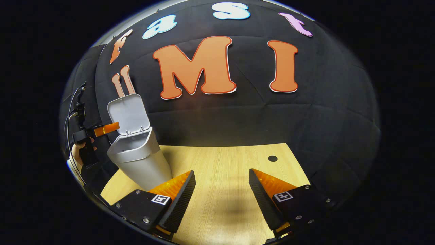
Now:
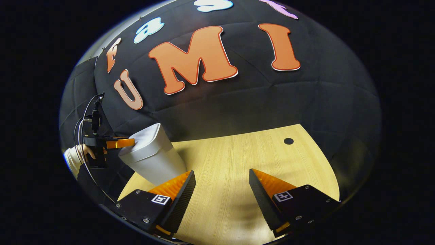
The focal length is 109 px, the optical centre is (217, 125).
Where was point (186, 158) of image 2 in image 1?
[172, 163]
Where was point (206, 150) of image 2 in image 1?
[192, 158]
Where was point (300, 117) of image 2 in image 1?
[287, 137]
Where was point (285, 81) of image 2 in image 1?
[279, 102]
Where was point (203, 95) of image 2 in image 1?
[198, 105]
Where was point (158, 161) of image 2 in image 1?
[147, 165]
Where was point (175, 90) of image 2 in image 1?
[172, 96]
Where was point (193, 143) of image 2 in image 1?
[180, 149]
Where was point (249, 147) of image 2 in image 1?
[234, 160]
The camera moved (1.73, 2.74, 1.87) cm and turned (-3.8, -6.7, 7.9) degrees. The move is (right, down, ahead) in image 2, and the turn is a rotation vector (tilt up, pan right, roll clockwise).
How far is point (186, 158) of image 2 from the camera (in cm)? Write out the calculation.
Match in image 1: (172, 163)
Lens distortion: too large to triangulate
Depth: about 58.2 cm
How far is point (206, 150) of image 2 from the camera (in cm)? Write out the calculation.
Match in image 1: (192, 158)
Lens distortion: too large to triangulate
Depth: about 61.0 cm
